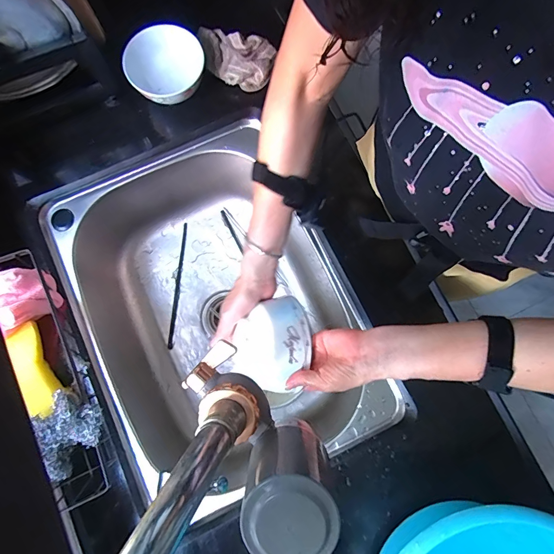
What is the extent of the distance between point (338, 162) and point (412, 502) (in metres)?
0.549

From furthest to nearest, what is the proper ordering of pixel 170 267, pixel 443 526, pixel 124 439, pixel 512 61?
1. pixel 170 267
2. pixel 124 439
3. pixel 443 526
4. pixel 512 61

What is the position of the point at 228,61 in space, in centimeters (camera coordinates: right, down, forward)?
(-8.0, -35.8, 59.9)

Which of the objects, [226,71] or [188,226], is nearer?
[226,71]

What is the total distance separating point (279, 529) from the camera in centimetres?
22.1

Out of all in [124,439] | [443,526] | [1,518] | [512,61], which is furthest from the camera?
[124,439]

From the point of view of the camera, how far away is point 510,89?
20.7 centimetres

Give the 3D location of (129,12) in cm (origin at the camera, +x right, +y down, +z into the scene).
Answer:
(-25.8, -46.3, 63.3)

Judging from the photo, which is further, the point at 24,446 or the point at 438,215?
the point at 24,446

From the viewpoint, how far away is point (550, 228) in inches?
9.44

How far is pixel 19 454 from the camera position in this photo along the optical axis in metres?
0.485

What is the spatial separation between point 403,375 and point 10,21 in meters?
0.631

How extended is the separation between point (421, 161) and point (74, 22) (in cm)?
51.6

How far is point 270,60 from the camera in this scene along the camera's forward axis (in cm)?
61.9

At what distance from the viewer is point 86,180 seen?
596mm

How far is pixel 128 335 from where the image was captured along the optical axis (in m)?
0.728

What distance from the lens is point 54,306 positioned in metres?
0.391

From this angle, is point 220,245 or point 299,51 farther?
point 220,245

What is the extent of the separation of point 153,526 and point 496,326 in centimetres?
33.2

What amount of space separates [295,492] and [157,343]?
58.2 cm

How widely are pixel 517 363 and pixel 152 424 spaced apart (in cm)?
60.1

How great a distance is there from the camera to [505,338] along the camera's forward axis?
340mm

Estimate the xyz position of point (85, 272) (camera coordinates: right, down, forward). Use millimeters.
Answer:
(-381, -10, 721)
